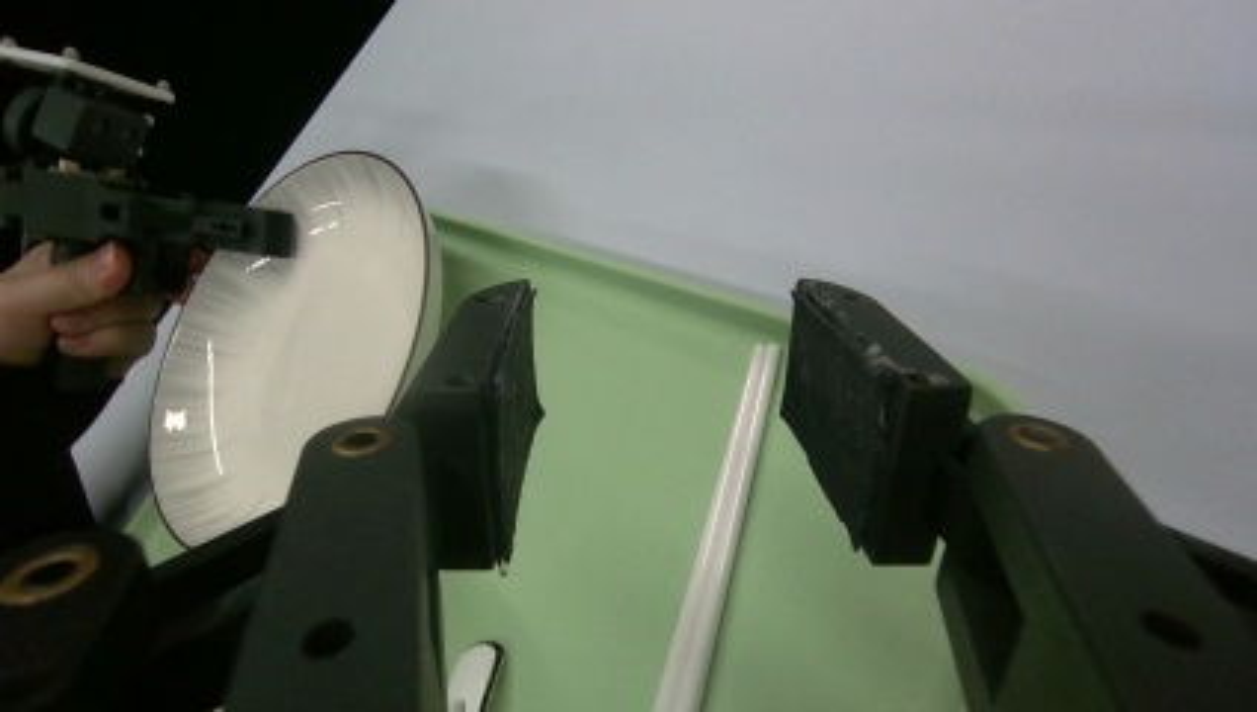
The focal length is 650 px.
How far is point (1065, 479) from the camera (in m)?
0.07
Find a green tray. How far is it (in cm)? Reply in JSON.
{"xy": [831, 645], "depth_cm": 14.6}
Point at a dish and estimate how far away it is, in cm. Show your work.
Position in the image: (303, 336)
Opposite edges: (151, 477), (419, 208)
Size in pixels = √((419 - 151)² + (477 - 208)²) = 380 px
Physical size ≈ 18.2 cm
Depth = focal length × physical size / size in pixels = 650 × 18.2 / 380 = 31.1 cm
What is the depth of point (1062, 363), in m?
0.15
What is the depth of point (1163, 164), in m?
0.16
